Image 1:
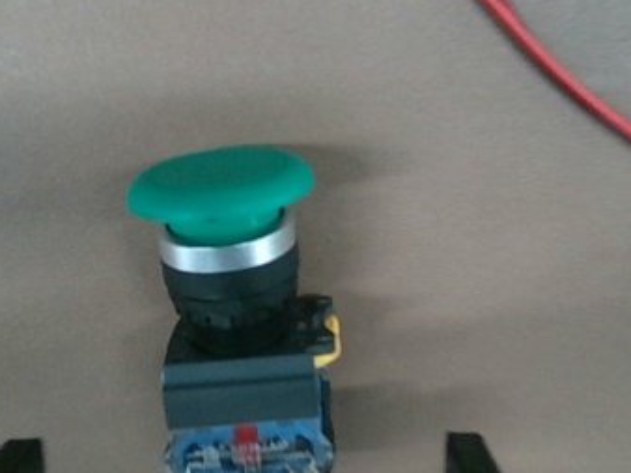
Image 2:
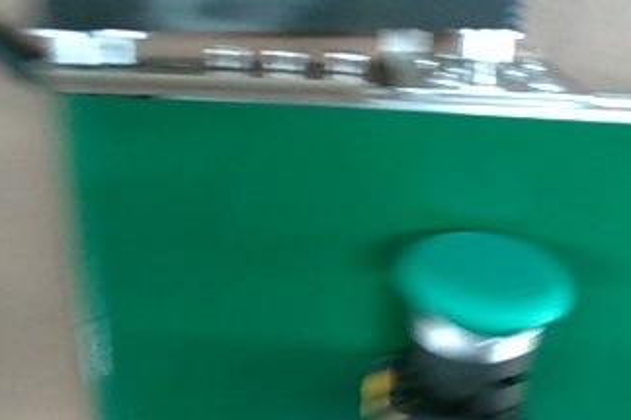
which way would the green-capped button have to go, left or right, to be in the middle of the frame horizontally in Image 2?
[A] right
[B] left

[B] left

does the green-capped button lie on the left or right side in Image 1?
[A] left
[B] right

[A] left

